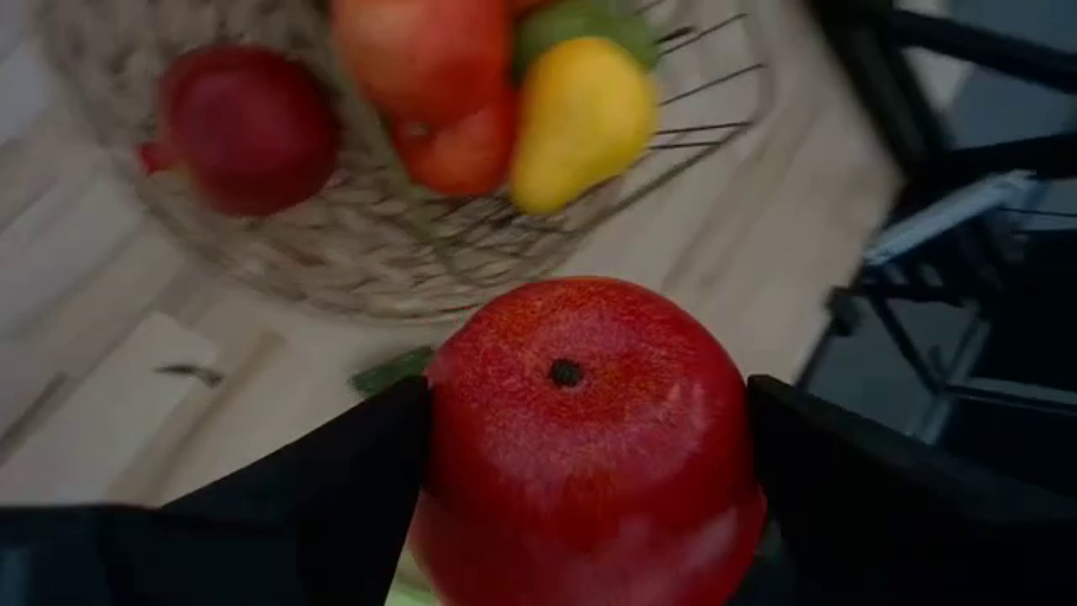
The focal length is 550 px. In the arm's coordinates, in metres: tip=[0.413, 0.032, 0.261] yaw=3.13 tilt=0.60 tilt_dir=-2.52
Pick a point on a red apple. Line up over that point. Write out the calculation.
Red apple: at (593, 505)
Going straight down, the gripper lands at: (592, 403)
Offset right in the picture ≈ -0.010 m
Offset up in the picture ≈ -0.014 m
Picture right, in the arm's axes = (cos(yaw), sin(yaw)) = (cos(3.13), sin(3.13)) = (-1.000, 0.012)
Picture up, in the arm's axes = (-sin(yaw), cos(yaw)) = (-0.012, -1.000)
Move = offset right × picture right + offset up × picture up = -0.010 × (-1.000, 0.012) + (-0.014) × (-0.012, -1.000) = (0.010, 0.014) m
Target = tip + move = (0.413, 0.032) + (0.010, 0.014) = (0.423, 0.046) m
Length of the move = √(0.010² + 0.014²) = 0.017 m
Lined up before moving (within 0.02 m)? 0.017 < 0.02, so yes
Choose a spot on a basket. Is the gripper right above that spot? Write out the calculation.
Basket: at (382, 251)
Going straight down, the gripper lands at: (592, 403)
Offset right in the picture ≈ 0.013 m, ignoring height (the point only appears left of the landing spot because of the viewpoint)
Offset up in the picture ≈ 0.053 m
Picture right, in the arm's axes = (cos(yaw), sin(yaw)) = (cos(3.13), sin(3.13)) = (-1.000, 0.012)
Picture up, in the arm's axes = (-sin(yaw), cos(yaw)) = (-0.012, -1.000)
Move = offset right × picture right + offset up × picture up = 0.013 × (-1.000, 0.012) + 0.053 × (-0.012, -1.000) = (-0.014, -0.053) m
Target = tip + move = (0.413, 0.032) + (-0.014, -0.053) = (0.399, -0.021) m
Length of the move = √((-0.014)² + (-0.053)²) = 0.055 m
Lined up (within 0.02 m)? 0.055 ≥ 0.02, so no
